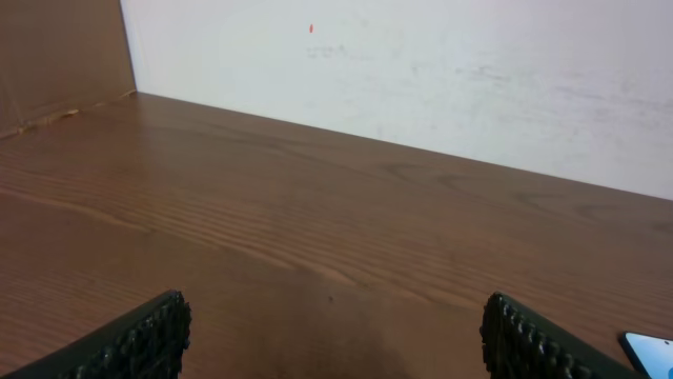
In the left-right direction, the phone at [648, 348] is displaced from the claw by 26.5 cm to the right.
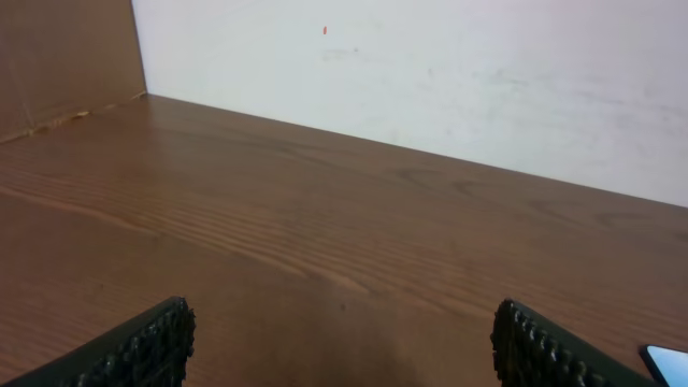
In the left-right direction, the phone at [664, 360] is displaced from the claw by 26.6 cm to the right.
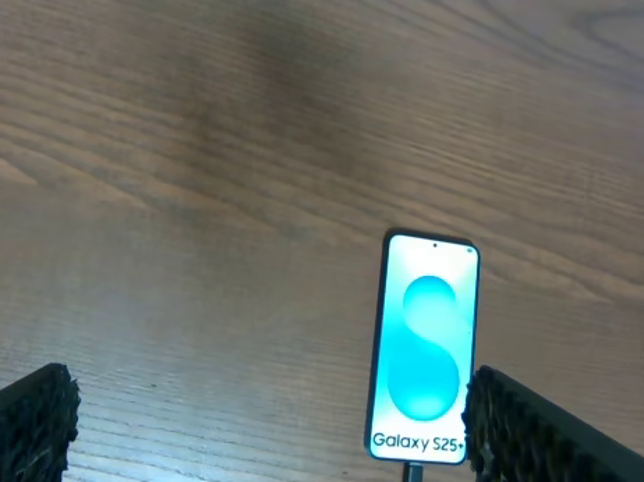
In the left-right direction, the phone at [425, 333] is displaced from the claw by 10.8 cm to the right.
